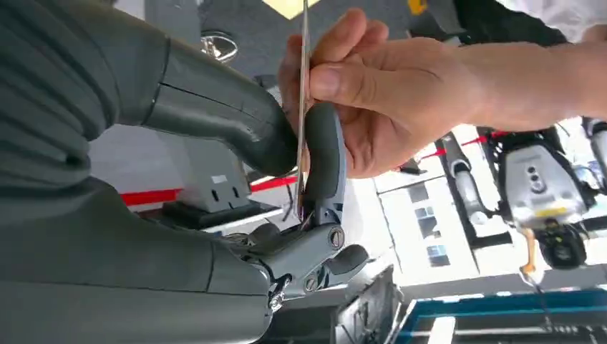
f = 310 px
At what distance from the camera does the spot at pixel column 151, row 214 appear, in centimetres? No need to be exact. Leave out the unit.
108
Estimate the distance between the camera and the spot at pixel column 532, row 226. Report lengths in centimetres. No need to be exact. Leave out the unit.
144
What's the depth of the spot at pixel column 527, row 182 in this frame, in centimetres? No need to be exact. Leave out the unit.
142
How far does the camera sit from the spot at pixel column 270, row 84, in centimetres? No need to be exact. Leave out the unit.
251
Quick one: the spot at pixel column 530, row 181 or the spot at pixel column 350, row 211, which is farther out from the camera?
spot at pixel column 350, row 211
Along the viewing direction, how far away is the spot at pixel column 512, row 212, in centimetres? No need to be exact. Leave out the unit.
147
